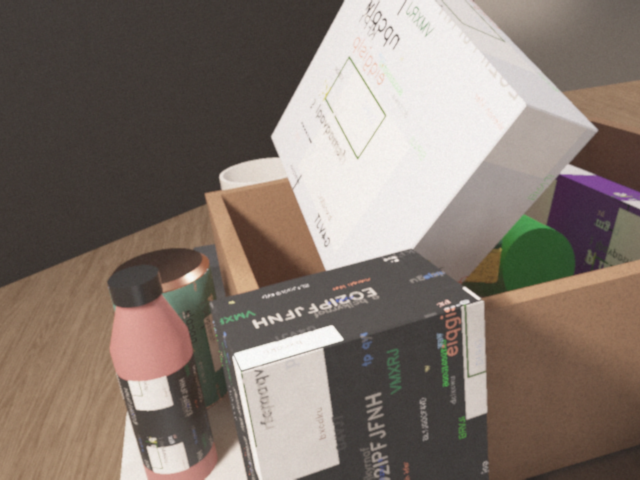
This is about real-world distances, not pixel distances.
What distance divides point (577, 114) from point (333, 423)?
205mm

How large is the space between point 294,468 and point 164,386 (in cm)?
16.0

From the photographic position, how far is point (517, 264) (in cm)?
46.9

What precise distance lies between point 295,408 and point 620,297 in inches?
8.39

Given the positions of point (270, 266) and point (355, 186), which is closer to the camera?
point (355, 186)

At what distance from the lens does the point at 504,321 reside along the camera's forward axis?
0.342 meters

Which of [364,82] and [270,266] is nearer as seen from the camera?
[364,82]

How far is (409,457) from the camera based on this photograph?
0.263m

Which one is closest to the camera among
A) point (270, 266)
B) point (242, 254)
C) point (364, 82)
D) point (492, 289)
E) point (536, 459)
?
point (536, 459)

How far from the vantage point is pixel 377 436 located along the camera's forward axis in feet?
0.832

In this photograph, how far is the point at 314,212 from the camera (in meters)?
0.444

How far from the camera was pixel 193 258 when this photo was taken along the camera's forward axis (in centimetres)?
47.5

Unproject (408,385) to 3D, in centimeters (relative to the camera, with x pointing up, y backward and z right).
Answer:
(-5.6, -25.0, 3.4)

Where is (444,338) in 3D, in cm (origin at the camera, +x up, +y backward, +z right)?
(-3.8, -24.9, 4.8)

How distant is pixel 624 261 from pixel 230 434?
316mm

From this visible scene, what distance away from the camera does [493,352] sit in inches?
13.68

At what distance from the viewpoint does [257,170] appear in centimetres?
70.6
